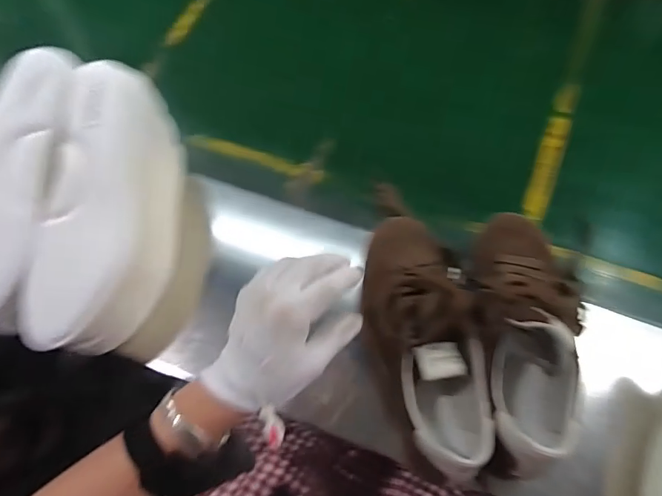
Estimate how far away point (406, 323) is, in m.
0.405
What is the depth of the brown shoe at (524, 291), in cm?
44.1
